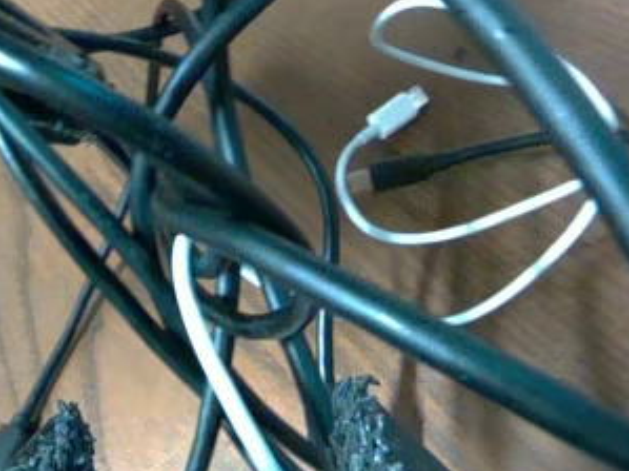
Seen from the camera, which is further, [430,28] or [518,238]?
[430,28]

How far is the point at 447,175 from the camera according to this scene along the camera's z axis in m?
0.245

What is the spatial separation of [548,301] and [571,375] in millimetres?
22

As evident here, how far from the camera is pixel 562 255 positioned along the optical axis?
21.6 cm

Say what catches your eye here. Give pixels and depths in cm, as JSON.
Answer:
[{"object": "white plug", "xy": [398, 112], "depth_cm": 26.3}]

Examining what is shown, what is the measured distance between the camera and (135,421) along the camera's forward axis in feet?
0.775

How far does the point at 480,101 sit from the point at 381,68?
1.81 inches

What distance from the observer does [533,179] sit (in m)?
0.232

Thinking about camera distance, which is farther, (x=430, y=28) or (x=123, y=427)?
(x=430, y=28)

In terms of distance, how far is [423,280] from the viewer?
227mm

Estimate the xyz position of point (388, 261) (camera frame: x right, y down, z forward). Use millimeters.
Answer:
(23, 9, 234)

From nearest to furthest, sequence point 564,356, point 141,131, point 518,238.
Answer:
point 141,131, point 564,356, point 518,238

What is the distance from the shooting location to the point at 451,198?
0.239 metres

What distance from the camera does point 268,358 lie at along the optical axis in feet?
0.756

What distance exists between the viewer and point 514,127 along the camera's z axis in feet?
0.806

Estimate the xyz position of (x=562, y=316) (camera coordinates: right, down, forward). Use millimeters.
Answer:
(68, 23, 207)

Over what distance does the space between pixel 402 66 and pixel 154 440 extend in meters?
0.171

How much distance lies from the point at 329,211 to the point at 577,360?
9.3 centimetres
